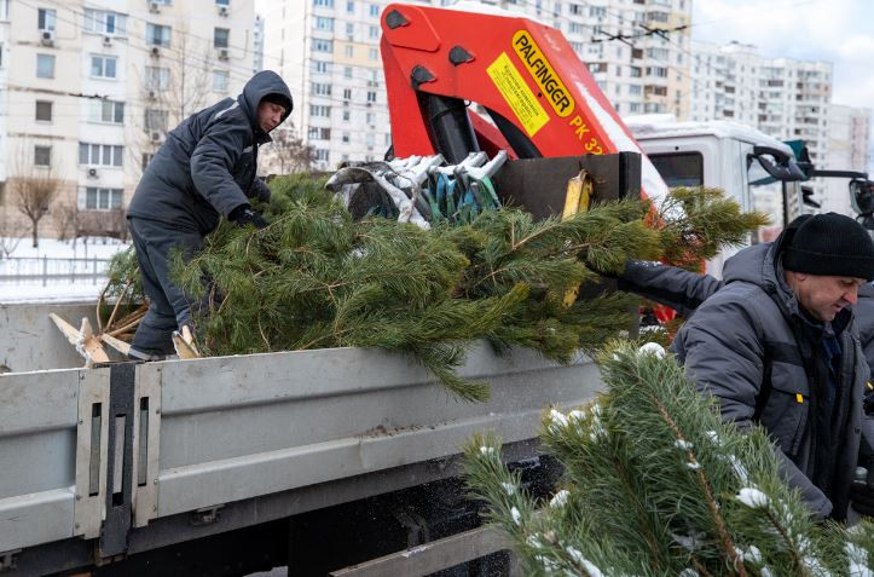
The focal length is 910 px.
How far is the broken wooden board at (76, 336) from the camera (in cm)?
369.5
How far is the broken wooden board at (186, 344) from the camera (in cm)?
308.2
